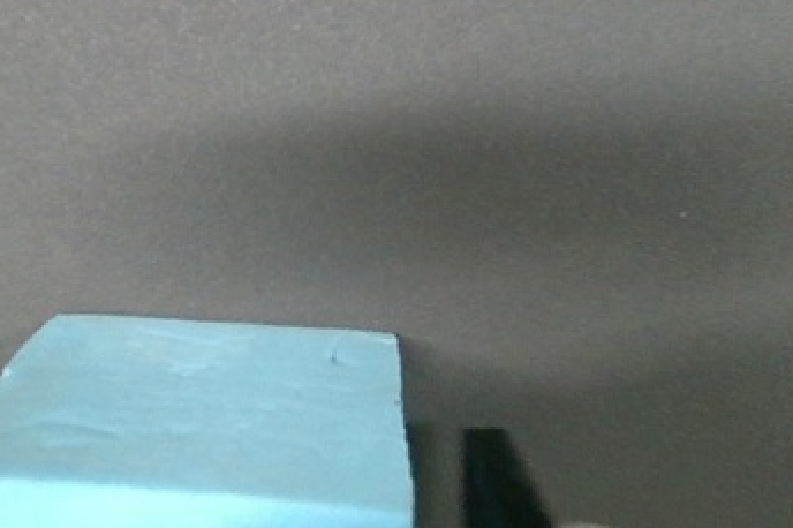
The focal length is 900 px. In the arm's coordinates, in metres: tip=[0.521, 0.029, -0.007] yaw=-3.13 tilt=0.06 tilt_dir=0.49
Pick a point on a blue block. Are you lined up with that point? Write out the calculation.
Blue block: at (164, 524)
Where the gripper would land: (241, 499)
Gap right in the image ≈ -0.001 m
Gap up in the image ≈ 0.028 m (measured parallel to the ground, though from here the point appears below the landing spot)
Image right, in the arm's axes = (cos(yaw), sin(yaw)) = (cos(-3.13), sin(-3.13)) = (-1.000, -0.012)
Image up, in the arm's axes = (-sin(yaw), cos(yaw)) = (0.012, -1.000)
Move = gap right × image right + gap up × image up = -0.001 × (-1.000, -0.012) + 0.028 × (0.012, -1.000) = (0.001, -0.028) m
Target = tip + move = (0.521, 0.029) + (0.001, -0.028) = (0.522, 0.001) m
Length of the move = √(0.001² + (-0.028)²) = 0.028 m
Lined up (within 0.02 m)? 0.028 ≥ 0.02, so no
